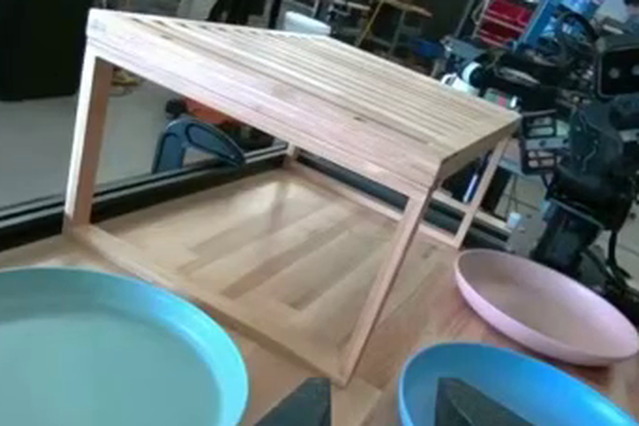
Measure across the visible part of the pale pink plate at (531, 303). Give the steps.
Real span ≈ 19.0 cm
Edges: (457, 267), (633, 355)
Apparent span = √((633 − 457)² + (355 − 267)²) = 197 px
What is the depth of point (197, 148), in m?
0.699
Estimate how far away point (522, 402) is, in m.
0.453
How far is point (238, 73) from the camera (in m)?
0.367
